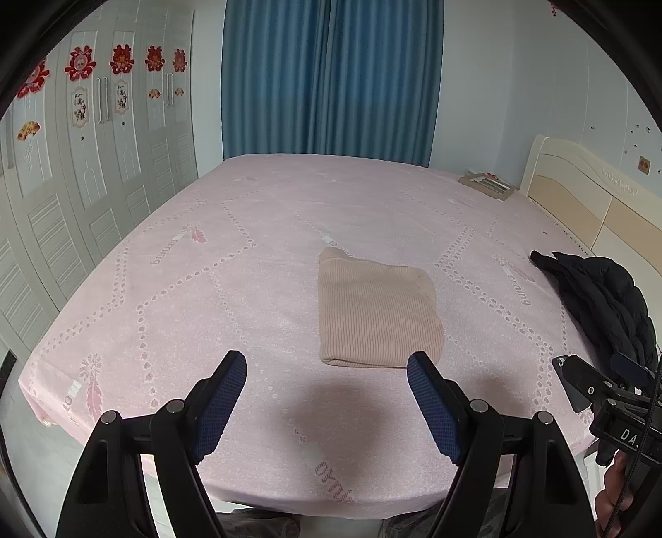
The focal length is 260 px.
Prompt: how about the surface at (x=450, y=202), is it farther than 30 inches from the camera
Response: Yes

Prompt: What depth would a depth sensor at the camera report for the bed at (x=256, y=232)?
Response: About 27.8 inches

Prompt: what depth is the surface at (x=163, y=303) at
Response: About 18.6 inches

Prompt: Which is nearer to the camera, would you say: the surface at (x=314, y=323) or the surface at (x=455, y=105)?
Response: The surface at (x=314, y=323)

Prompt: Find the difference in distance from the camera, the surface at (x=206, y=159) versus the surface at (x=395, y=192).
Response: About 44.0 inches

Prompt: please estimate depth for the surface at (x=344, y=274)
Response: About 20.2 inches

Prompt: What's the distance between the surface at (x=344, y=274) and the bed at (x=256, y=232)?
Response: About 13.2 inches

